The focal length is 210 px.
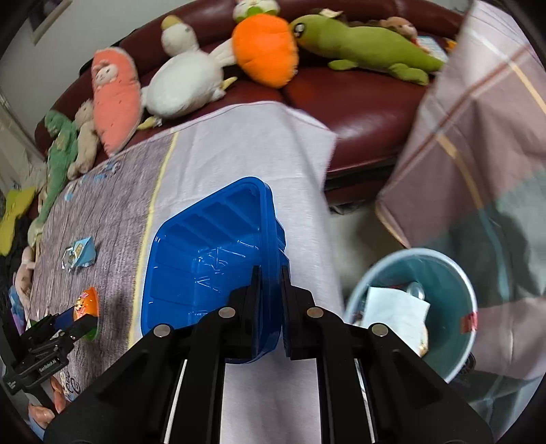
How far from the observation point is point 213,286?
0.20 m

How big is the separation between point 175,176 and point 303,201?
243 mm

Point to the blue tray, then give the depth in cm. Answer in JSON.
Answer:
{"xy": [204, 252], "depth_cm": 21.2}

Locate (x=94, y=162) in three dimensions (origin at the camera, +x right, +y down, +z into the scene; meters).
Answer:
(-0.782, -0.257, 0.666)

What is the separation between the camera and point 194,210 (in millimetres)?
183

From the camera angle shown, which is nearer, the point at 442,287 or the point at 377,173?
the point at 442,287

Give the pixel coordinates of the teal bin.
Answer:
(457, 274)

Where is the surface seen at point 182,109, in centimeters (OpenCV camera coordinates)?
(-25.0, -31.6, 50.3)

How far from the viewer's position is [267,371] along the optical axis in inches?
7.00

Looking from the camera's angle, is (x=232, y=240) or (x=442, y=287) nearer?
(x=232, y=240)

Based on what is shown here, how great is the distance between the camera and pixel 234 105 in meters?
0.42

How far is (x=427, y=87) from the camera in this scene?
0.45 meters

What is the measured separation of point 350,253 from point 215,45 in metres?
1.00

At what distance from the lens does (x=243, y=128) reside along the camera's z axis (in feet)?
1.25

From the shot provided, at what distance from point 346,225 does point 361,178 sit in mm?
261

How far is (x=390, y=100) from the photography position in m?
0.46

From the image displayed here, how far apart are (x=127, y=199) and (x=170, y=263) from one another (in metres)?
0.28

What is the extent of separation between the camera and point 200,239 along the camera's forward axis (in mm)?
202

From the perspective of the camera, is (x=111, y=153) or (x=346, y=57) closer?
(x=346, y=57)
